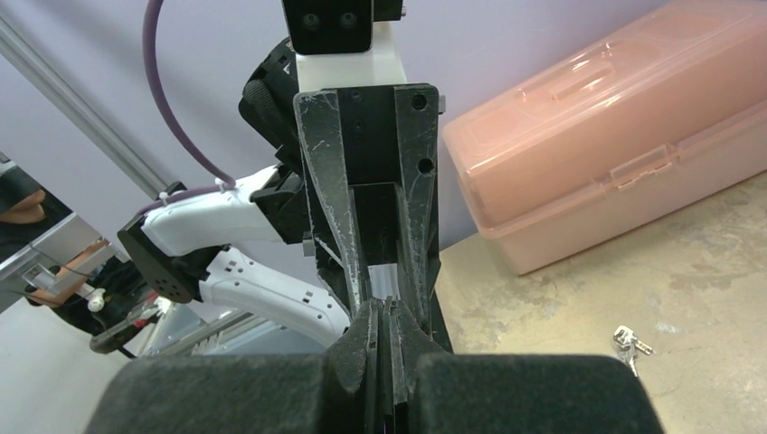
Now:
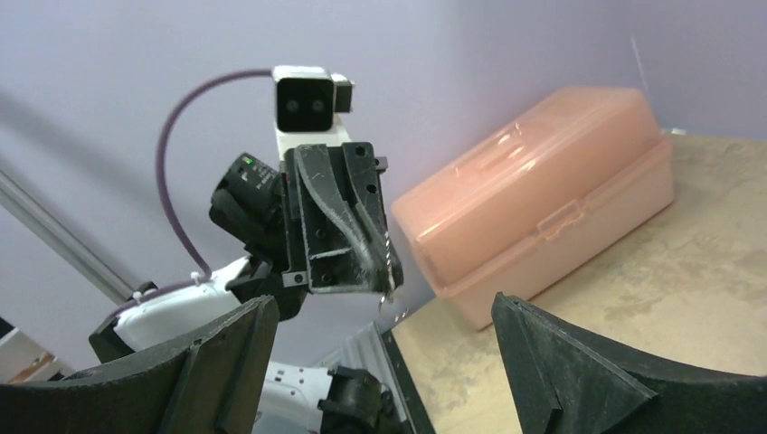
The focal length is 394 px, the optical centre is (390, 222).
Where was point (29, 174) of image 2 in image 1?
[66, 60]
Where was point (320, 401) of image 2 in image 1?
[345, 329]
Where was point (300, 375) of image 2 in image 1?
[328, 300]
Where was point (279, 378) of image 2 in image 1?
[307, 299]
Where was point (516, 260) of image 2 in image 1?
[576, 208]
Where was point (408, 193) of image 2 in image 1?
[465, 114]
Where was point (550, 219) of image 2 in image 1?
[628, 165]
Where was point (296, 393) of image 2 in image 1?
[323, 317]
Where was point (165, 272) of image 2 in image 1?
[203, 176]
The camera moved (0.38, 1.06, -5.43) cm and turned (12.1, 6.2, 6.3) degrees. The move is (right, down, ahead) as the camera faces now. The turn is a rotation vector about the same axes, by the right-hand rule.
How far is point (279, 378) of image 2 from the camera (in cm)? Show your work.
Match in image 1: (307, 299)
Lens distortion: small
With the camera's turn undone = (307, 299) rotated by (-12.1, -6.2, -6.3) degrees = (268, 407)
Parallax in y = 407 - 378 = 29 px
Pixels from centre = 407 - 222 = 185 px
Depth = (focal length * move down - pixels from centre * move ahead) / parallax = (394 * 1.06 - 185 * (-5.43)) / 29 = (417.64 - (-1004.55)) / 29 = 1422.19 / 29 = 49.0 cm
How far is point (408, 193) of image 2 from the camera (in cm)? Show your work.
Match in image 1: (465, 114)
Lens distortion: small
With the camera's turn undone = (465, 114) rotated by (-12.1, -6.2, -6.3) degrees = (412, 196)
Parallax in x = 412 - 408 = 4 px, too small to triangulate
Estimated depth ≈ 71.8 cm
